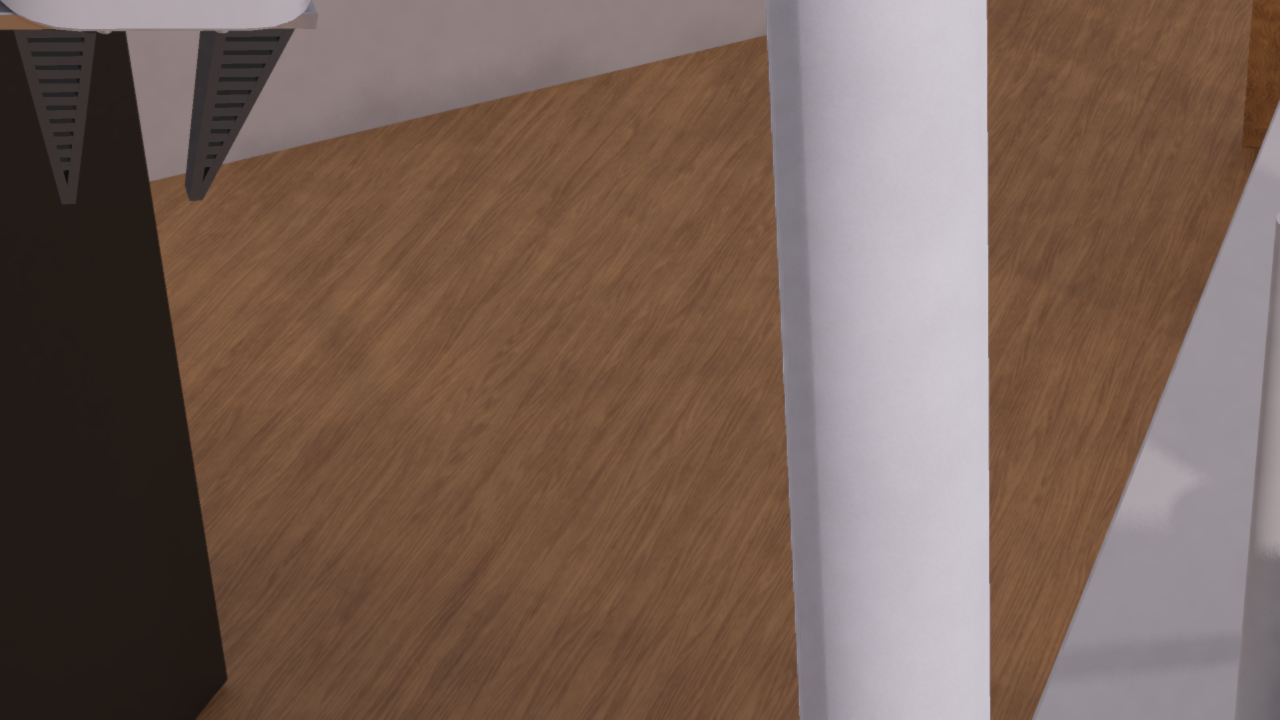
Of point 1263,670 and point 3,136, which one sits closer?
point 1263,670

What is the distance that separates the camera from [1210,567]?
1.284 m

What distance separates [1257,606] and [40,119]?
54.7 cm

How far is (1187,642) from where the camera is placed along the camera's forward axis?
1235mm

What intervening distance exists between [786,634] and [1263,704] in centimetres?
162.7

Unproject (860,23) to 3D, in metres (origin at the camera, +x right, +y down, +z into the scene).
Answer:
(0.046, -0.071, 0.569)

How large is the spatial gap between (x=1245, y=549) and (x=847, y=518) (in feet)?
2.315

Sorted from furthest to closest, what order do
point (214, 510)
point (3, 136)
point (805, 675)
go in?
point (214, 510), point (3, 136), point (805, 675)

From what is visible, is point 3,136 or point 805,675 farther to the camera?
point 3,136

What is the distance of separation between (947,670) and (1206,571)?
65.5 centimetres

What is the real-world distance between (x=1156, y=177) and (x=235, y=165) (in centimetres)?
123.7

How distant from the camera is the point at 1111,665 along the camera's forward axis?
48.17 inches

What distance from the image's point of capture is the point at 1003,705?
2.626 m

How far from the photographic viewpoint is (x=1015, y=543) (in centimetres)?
285.6

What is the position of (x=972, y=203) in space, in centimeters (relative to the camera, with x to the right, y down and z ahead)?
(7.4, -3.5, 60.1)

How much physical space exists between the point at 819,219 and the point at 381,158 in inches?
123.53

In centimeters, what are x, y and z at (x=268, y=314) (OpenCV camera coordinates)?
(-45.8, -5.6, 334.8)

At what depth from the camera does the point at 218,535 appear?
2.939 meters

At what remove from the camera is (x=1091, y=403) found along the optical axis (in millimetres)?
3084

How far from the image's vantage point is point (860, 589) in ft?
2.108

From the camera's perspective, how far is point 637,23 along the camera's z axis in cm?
388.6

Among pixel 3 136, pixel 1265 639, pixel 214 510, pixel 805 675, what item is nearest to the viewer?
pixel 805 675

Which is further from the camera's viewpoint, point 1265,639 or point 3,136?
point 3,136
